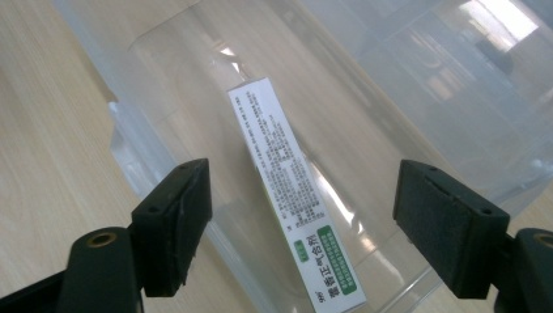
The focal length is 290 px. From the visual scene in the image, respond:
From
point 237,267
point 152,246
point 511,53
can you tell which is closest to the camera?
point 152,246

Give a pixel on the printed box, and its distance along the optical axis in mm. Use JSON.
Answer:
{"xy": [294, 197], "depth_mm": 158}

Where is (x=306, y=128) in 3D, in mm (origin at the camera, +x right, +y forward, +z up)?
(29, 272, 26)

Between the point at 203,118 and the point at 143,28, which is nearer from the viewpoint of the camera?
the point at 203,118

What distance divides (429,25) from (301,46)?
140 mm

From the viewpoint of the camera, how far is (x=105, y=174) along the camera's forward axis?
0.260 m

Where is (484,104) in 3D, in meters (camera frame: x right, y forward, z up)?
(0.207, 0.281, 0.052)

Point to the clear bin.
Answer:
[417,98]

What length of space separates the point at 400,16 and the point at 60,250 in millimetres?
400

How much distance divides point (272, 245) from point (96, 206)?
0.162 m

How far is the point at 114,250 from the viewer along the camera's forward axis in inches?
2.39

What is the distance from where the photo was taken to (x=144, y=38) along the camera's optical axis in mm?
294

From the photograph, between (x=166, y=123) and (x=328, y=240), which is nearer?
(x=328, y=240)

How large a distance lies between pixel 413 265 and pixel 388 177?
0.078 meters

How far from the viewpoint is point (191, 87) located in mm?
282

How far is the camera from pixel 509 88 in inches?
11.23

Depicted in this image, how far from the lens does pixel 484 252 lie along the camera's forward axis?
68 mm

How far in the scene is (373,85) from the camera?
283 millimetres

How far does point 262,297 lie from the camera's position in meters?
0.148
